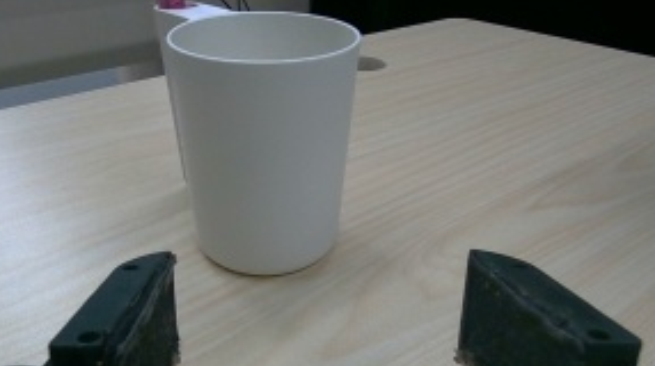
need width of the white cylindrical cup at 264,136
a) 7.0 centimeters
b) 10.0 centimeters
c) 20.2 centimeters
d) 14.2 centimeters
a
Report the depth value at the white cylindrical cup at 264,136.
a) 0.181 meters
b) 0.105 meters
a
